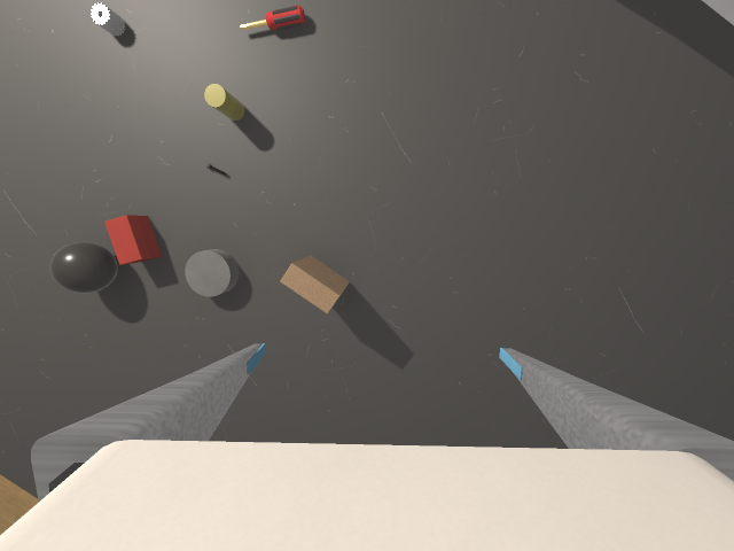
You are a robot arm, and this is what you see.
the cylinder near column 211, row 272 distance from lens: 16.8 inches
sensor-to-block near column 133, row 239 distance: 16.3 inches
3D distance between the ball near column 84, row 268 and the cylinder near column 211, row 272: 5.7 inches
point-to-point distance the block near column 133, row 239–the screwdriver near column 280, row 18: 12.6 inches
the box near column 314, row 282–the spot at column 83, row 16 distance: 17.8 inches
